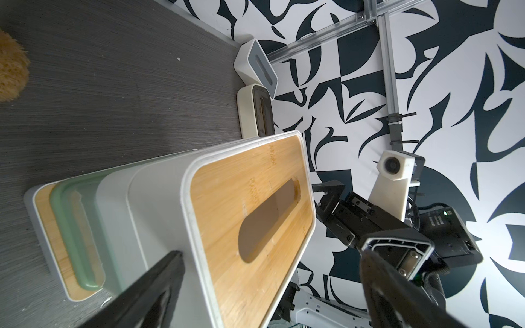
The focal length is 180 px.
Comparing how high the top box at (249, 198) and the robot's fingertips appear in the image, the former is higher.
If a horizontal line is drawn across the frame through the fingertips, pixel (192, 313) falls below it.
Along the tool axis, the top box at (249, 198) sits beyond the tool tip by 0.045 metres.
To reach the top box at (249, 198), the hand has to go left.
